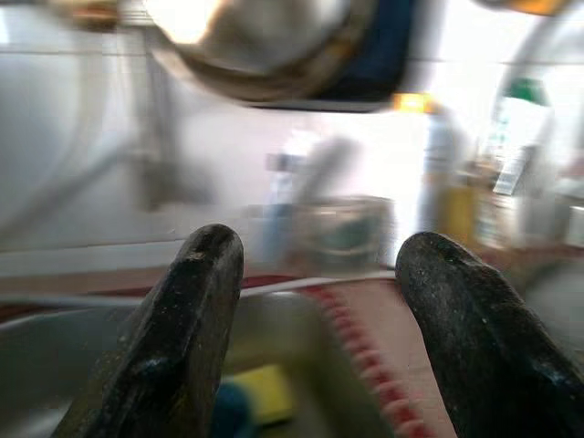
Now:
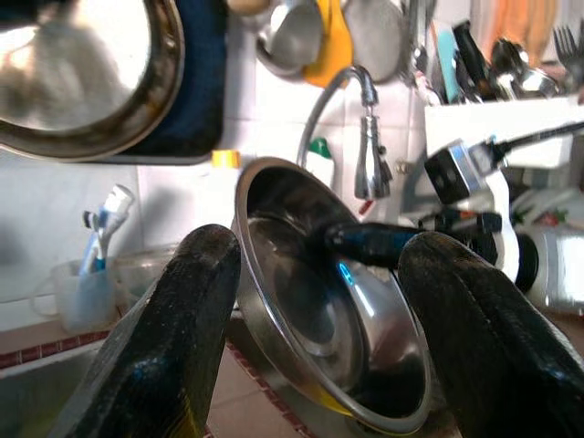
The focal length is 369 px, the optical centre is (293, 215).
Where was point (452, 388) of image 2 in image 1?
on the gripper
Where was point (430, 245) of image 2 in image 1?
on the gripper
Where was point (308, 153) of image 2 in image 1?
[509, 100]
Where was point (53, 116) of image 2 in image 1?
[251, 58]
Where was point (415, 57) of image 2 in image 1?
out of view
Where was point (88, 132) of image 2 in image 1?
[281, 74]
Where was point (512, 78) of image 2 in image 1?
out of view
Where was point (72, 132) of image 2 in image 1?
[266, 74]
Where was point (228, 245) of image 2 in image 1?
on the gripper
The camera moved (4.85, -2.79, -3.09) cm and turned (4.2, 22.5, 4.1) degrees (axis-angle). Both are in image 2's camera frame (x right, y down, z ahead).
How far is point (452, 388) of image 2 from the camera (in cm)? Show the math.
Same point in image 1: it moves with the camera, so can't triangulate
Depth by eye ≈ 7.8 cm
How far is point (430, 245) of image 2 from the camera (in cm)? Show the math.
Same point in image 1: it moves with the camera, so can't triangulate
Depth by eye ≈ 9.3 cm
